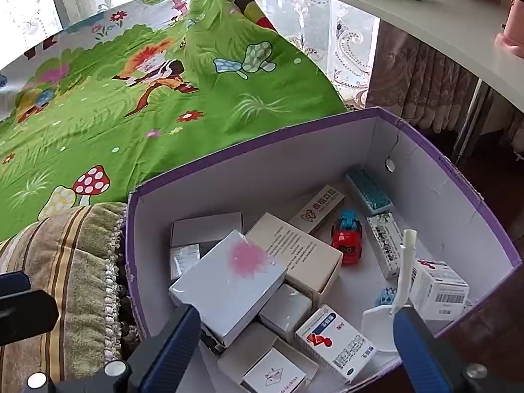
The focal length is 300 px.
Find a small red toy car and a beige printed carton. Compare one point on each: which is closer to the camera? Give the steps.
Small red toy car: at (346, 239), depth ~ 33.1 cm
Beige printed carton: at (298, 249), depth ~ 30.1 cm
Compare the depths: 30.1 < 33.1
Answer: beige printed carton
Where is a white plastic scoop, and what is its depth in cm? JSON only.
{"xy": [401, 296], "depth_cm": 26.2}
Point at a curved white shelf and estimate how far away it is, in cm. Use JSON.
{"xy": [465, 32], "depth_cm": 32.9}
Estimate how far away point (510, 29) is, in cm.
28.8
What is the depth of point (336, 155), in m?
0.374
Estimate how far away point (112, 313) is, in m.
0.174
